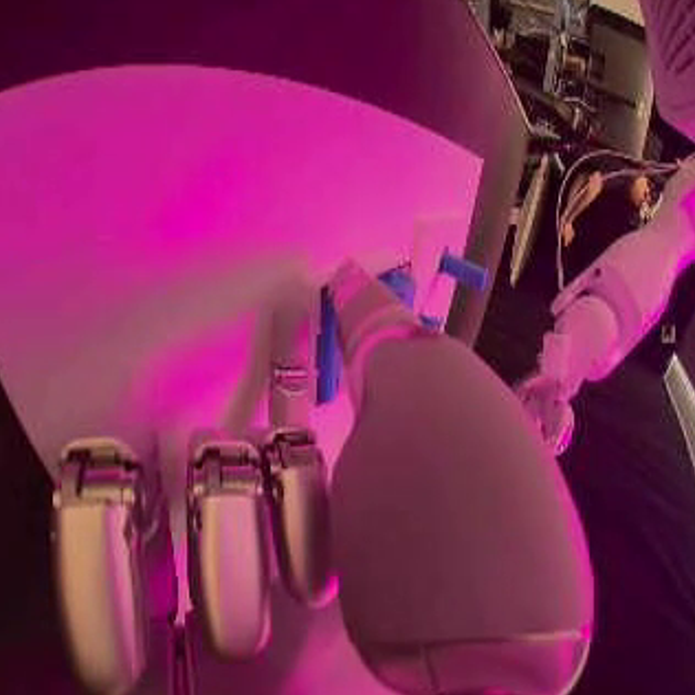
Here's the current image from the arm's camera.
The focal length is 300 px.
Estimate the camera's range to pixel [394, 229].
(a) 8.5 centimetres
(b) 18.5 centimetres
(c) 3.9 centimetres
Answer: b
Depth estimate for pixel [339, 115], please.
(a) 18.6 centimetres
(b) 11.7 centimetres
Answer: b
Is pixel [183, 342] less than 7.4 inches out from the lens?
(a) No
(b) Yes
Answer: b
